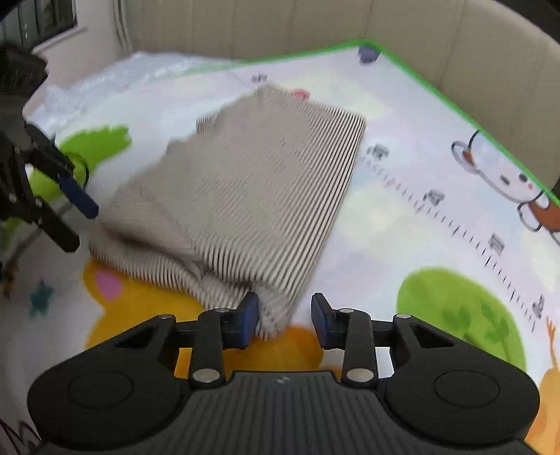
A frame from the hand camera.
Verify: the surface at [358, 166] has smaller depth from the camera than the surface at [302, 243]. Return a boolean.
false
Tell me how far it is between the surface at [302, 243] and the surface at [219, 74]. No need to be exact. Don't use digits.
thirty-six centimetres
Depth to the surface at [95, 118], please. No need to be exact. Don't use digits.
twenty-nine centimetres
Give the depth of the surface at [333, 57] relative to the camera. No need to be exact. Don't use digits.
thirty-nine centimetres
